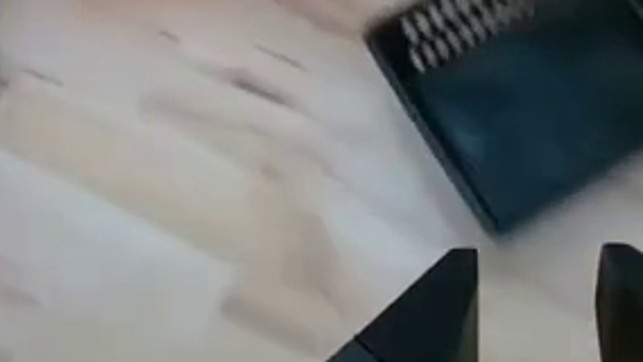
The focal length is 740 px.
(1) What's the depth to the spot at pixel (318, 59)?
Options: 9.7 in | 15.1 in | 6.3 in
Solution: 15.1 in
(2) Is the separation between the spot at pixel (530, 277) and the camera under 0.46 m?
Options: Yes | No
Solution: Yes
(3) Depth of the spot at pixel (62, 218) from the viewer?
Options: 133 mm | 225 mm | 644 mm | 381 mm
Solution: 381 mm
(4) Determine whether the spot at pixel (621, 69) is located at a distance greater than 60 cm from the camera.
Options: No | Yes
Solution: No
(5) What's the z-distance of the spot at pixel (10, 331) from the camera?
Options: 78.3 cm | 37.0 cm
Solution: 37.0 cm
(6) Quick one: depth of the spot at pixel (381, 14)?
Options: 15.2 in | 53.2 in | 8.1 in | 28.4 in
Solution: 15.2 in
